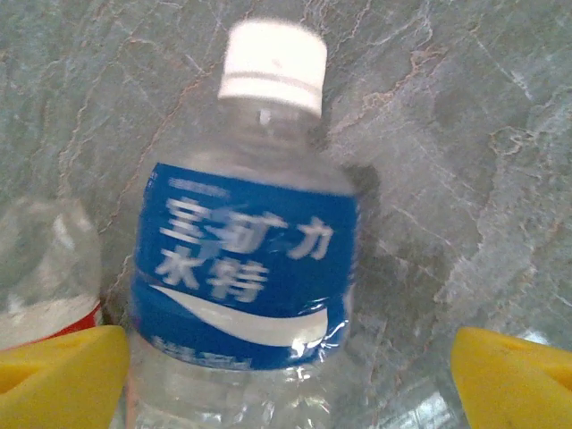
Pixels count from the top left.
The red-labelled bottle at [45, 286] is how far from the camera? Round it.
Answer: 11 cm
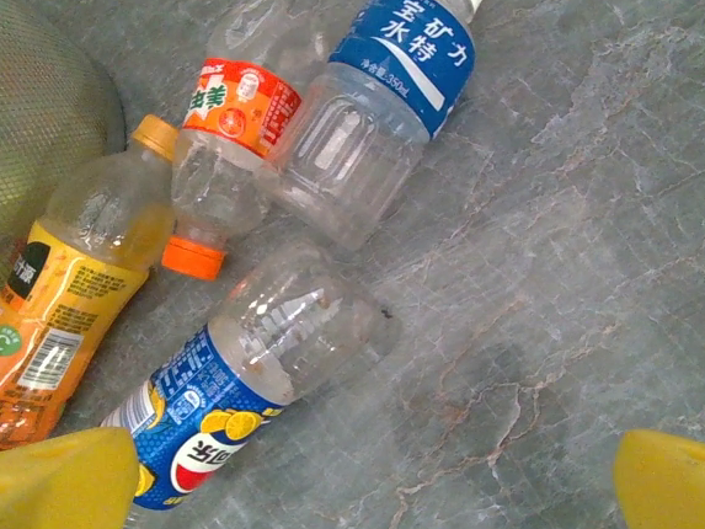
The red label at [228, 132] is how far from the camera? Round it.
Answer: 24 cm
